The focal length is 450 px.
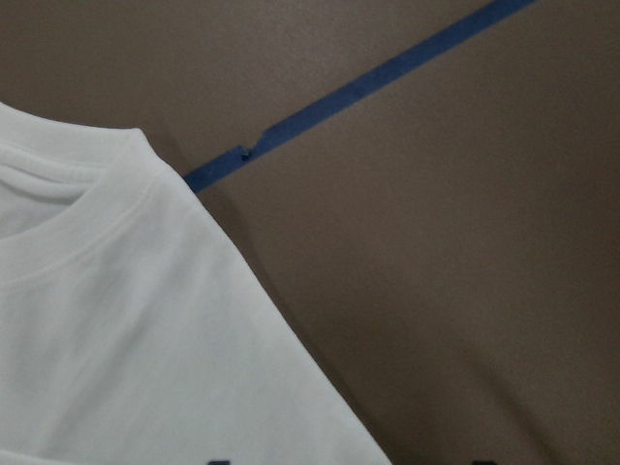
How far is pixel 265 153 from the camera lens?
0.655 ft

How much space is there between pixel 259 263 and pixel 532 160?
0.123m

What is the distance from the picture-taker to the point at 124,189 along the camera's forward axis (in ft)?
0.643

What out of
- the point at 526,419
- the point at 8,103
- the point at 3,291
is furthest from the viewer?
the point at 8,103

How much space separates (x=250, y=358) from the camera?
0.594 ft

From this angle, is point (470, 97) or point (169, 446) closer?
point (169, 446)

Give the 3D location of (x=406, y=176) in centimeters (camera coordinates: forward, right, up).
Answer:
(19.2, 4.1, 2.3)

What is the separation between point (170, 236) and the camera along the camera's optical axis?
0.627ft

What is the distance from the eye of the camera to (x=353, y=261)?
0.613 ft

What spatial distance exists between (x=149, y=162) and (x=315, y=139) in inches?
2.92

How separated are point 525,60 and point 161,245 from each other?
0.588 feet

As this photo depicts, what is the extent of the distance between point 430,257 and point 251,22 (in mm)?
138

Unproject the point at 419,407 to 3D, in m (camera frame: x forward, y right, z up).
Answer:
(0.173, 0.042, -0.068)

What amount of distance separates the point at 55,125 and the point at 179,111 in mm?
59

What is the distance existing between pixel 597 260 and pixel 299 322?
0.401 feet

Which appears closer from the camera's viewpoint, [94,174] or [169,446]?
[169,446]

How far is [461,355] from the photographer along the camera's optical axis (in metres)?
0.176

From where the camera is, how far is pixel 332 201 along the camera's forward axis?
193mm

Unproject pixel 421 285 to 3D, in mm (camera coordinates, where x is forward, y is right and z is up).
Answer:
(183, 45, -22)

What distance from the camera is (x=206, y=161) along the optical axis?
20.1 centimetres

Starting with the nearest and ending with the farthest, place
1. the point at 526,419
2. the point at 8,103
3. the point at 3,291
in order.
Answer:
the point at 526,419 < the point at 3,291 < the point at 8,103

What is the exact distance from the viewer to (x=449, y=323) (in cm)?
17.9
